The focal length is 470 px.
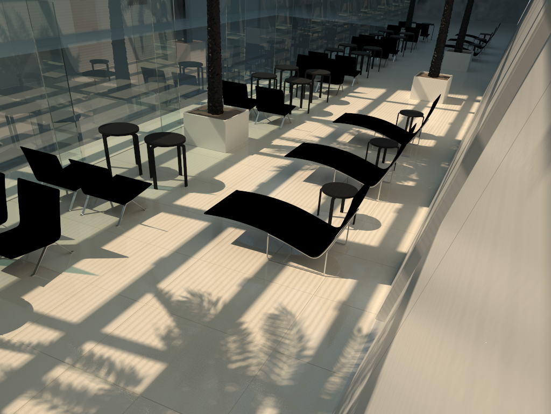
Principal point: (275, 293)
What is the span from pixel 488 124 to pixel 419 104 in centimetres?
1116

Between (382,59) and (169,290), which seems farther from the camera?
(382,59)

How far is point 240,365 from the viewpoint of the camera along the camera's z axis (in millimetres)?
4692

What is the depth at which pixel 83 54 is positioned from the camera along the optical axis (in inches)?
309

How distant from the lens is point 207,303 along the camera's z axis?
18.0 feet

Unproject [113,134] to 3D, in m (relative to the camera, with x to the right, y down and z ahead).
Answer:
(-2.72, -2.68, 7.87)

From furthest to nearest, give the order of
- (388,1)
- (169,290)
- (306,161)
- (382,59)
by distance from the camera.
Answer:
(388,1) > (382,59) > (306,161) > (169,290)

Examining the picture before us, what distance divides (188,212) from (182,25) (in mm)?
5090

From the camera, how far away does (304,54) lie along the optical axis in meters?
16.1

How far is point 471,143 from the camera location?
4.18 meters

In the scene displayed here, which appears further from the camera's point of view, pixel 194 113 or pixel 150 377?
pixel 194 113

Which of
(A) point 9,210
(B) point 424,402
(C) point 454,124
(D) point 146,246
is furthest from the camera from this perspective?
(C) point 454,124

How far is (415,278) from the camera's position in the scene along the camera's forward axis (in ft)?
7.31

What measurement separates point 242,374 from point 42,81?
233 inches

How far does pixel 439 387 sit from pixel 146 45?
400 inches

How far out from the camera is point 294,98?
44.7ft

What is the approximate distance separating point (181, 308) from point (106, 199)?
2572 millimetres

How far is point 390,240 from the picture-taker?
698 cm

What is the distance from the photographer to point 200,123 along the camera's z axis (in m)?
9.54

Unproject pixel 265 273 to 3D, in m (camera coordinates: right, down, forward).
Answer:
(-0.13, -0.28, 6.08)

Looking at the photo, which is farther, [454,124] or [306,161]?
[454,124]

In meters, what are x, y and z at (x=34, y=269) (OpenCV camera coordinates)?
(-3.01, -0.31, 5.85)

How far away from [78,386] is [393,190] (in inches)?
251
